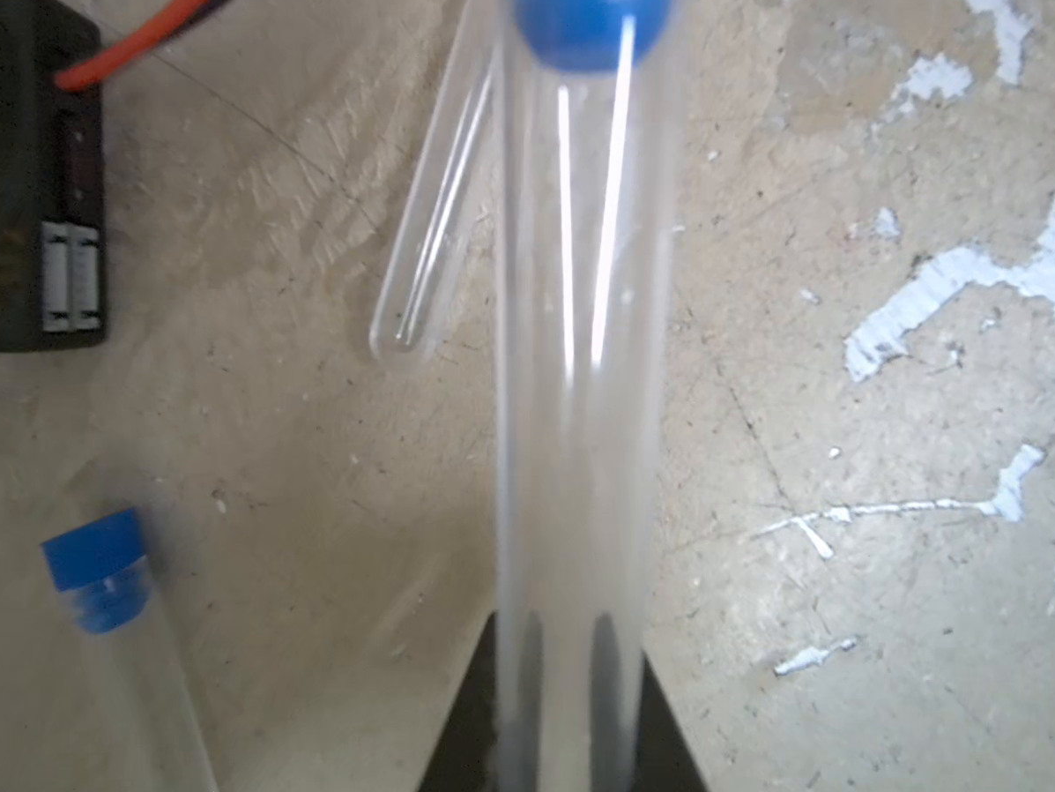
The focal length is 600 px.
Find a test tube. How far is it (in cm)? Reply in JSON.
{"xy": [98, 556], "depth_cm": 11.9}
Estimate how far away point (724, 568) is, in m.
0.126
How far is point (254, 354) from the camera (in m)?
0.130
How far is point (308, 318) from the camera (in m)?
0.129
